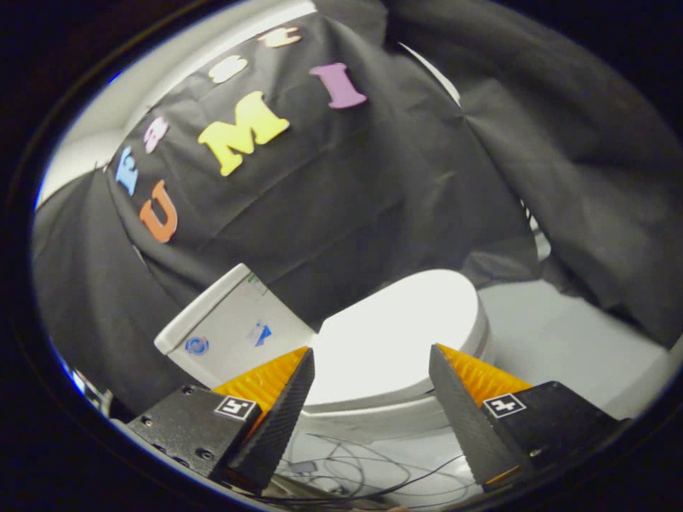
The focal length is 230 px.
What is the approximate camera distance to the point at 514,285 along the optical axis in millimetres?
751

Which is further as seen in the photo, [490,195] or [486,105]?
[490,195]

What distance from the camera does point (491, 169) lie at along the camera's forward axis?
0.51m

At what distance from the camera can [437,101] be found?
45.7 centimetres

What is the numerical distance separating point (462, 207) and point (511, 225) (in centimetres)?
18.0

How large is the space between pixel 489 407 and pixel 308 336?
643 millimetres

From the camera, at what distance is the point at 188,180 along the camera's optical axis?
25.38 inches

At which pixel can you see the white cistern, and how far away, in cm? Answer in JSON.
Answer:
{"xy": [233, 331], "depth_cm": 49.7}

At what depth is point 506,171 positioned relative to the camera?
0.47 meters

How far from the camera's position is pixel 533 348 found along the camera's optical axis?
448 millimetres

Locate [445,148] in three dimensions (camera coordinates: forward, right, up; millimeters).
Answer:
(533, 283, 356)

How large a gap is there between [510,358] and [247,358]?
744mm

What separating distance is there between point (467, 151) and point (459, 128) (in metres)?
0.09

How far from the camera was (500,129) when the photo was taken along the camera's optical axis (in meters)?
0.39

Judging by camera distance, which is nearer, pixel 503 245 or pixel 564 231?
pixel 564 231

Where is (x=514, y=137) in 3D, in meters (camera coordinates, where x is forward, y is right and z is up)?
(0.370, 0.413, 0.350)

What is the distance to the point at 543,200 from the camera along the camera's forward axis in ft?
1.33

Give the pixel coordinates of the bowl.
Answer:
(368,422)
